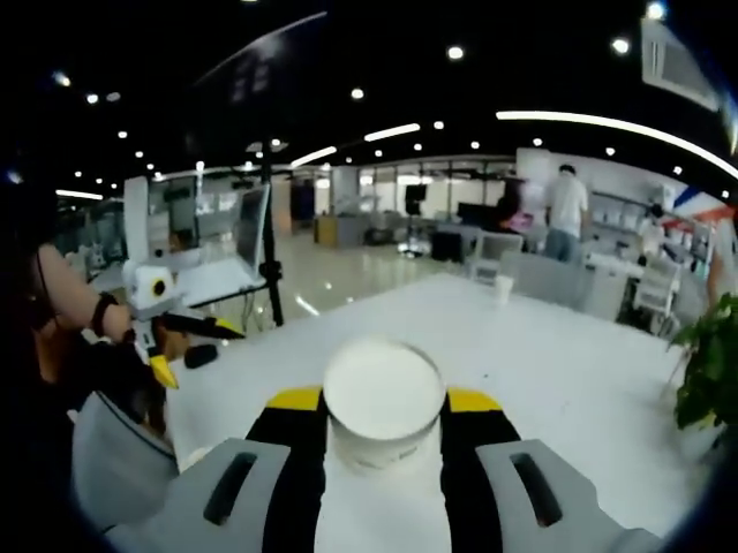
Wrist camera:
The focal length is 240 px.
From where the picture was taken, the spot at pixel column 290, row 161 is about 4935 millimetres away.
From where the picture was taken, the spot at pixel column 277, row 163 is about 4955 millimetres away.
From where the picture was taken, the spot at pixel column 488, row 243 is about 2031 millimetres away.
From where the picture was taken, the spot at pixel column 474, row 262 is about 2196 millimetres away.
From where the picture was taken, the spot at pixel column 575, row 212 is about 1642 millimetres away.
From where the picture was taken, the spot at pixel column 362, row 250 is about 5210 millimetres away.
